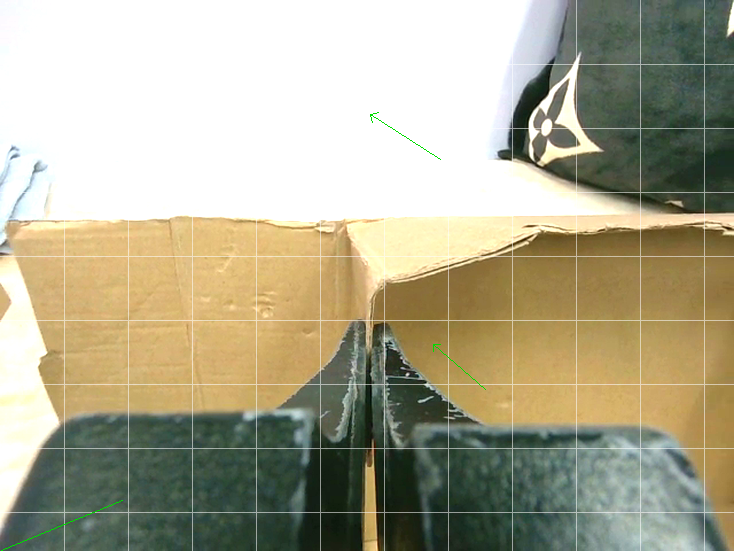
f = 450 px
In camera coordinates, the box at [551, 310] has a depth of 206mm.
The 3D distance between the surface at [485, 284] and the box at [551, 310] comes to 37mm.
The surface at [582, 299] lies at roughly 206mm from the camera.
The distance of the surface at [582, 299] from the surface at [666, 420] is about 91mm.
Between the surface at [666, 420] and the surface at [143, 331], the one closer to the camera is the surface at [143, 331].
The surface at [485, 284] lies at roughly 195mm from the camera.
